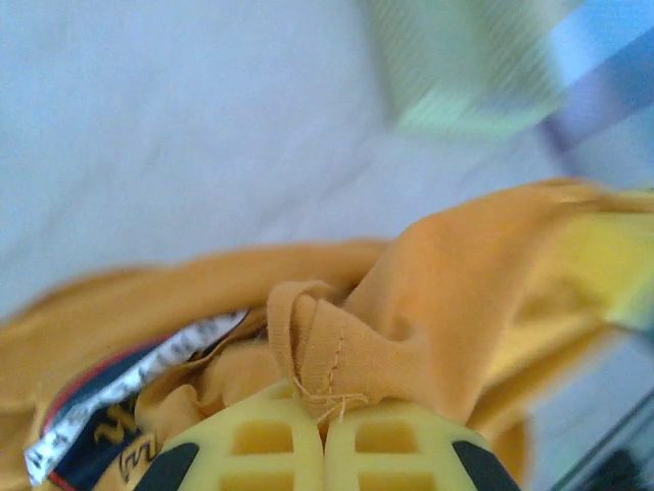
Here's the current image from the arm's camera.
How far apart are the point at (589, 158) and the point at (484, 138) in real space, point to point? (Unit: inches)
8.3 inches

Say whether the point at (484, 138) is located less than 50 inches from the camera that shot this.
Yes

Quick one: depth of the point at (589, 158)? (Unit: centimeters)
61.5 centimeters

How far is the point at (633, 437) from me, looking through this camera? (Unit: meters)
0.481 meters

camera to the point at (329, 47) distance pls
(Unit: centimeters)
47.3 centimeters

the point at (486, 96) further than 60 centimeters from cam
No

